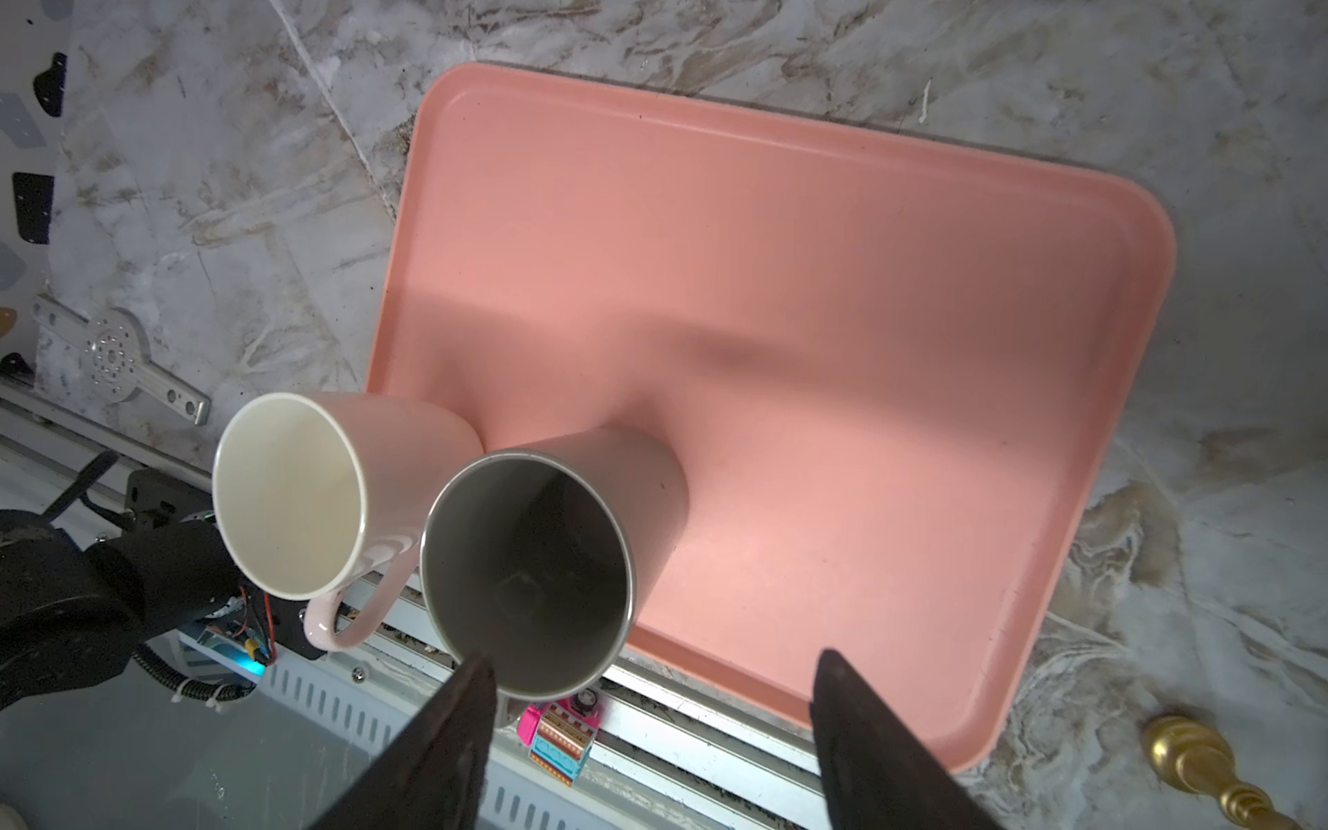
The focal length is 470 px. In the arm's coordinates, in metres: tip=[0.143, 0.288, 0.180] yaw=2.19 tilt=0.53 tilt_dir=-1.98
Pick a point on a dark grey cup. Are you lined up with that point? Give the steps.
Dark grey cup: pixel (528, 568)
Going straight down, the gripper lands at: (736, 503)
Gap right in the picture ≈ -0.088 m
Gap up in the picture ≈ -0.021 m
Picture right, in the arm's axes = (cos(yaw), sin(yaw)) = (cos(2.19), sin(2.19)) = (-0.580, 0.814)
Picture up, in the arm's axes = (-sin(yaw), cos(yaw)) = (-0.814, -0.580)
Move = gap right × picture right + gap up × picture up = -0.088 × (-0.580, 0.814) + (-0.021) × (-0.814, -0.580) = (0.068, -0.059) m
Goal = tip + move = (0.143, 0.288) + (0.068, -0.059) = (0.211, 0.229) m
Length of the move = √(0.068² + (-0.059)²) = 0.090 m
Lined up (within 0.02 m)? 0.090 ≥ 0.02, so no
